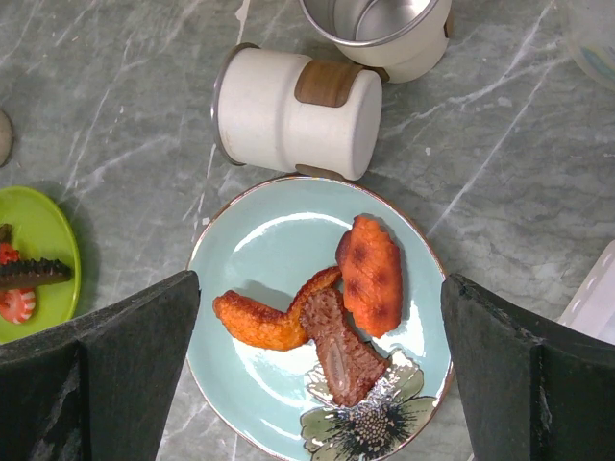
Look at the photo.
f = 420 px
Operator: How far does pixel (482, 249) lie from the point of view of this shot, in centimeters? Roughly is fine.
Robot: 26 centimeters.
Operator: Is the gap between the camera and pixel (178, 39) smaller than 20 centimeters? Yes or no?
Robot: No.
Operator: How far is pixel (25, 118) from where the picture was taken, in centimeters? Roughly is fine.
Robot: 41 centimeters.
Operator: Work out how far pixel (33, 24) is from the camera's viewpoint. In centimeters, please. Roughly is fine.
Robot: 41 centimeters.
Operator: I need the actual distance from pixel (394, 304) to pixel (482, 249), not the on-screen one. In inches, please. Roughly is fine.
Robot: 3 inches.
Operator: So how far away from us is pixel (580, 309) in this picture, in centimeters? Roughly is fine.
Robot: 17 centimeters.
